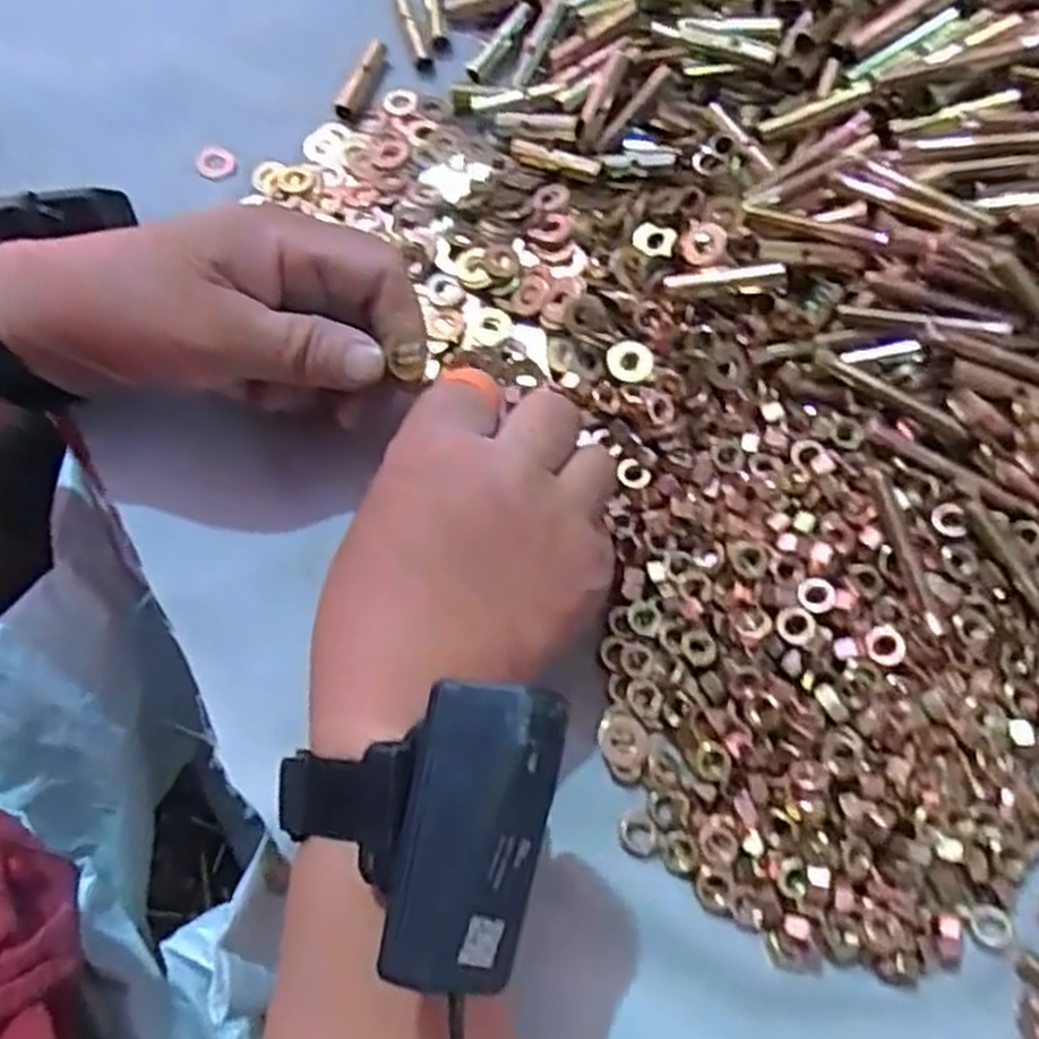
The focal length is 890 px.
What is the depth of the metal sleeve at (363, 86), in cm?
41.2
